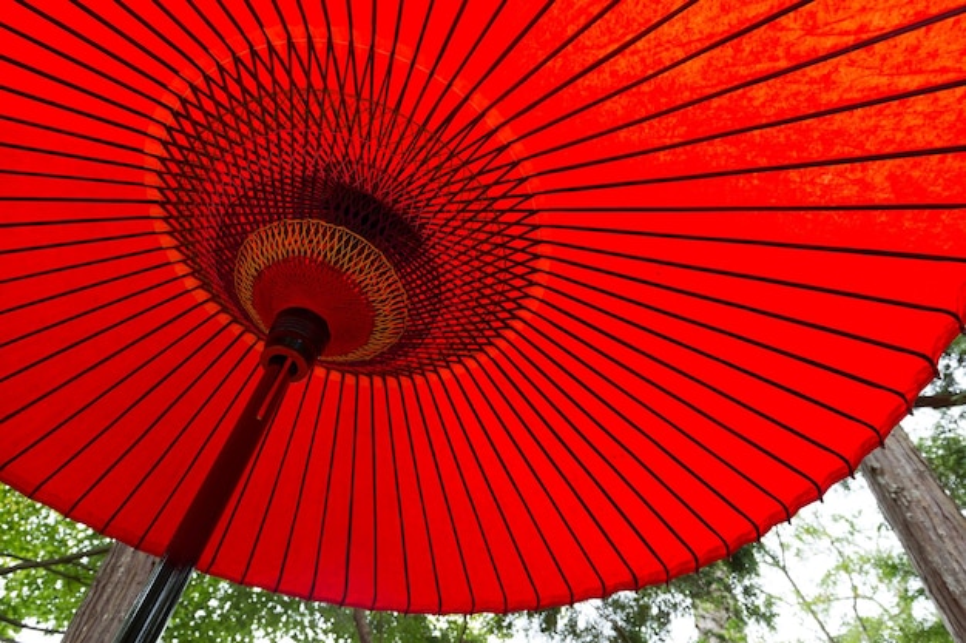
For a two-finger grasp, how wide is the black umbrella shaft @ 230,466 (m)?
=> 0.04
Checking: how far is the black umbrella shaft @ 230,466 from my camera right now (m)?
=> 1.40
